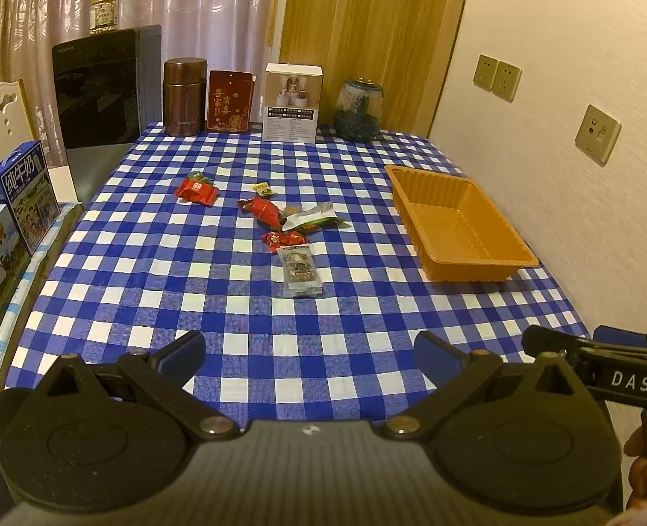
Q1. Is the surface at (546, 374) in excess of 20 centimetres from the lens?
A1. No

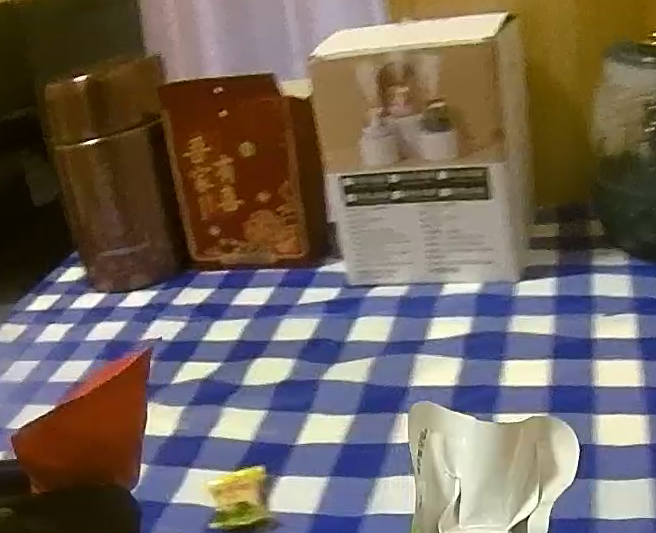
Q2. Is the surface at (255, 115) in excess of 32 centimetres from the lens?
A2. Yes

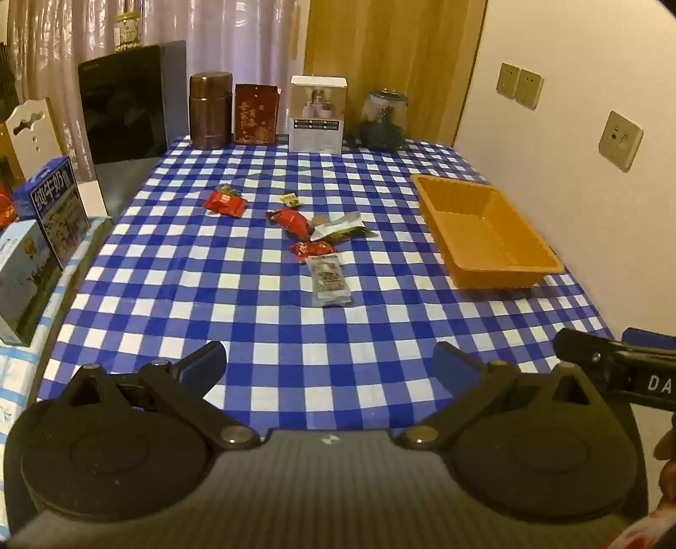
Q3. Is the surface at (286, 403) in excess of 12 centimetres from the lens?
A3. Yes

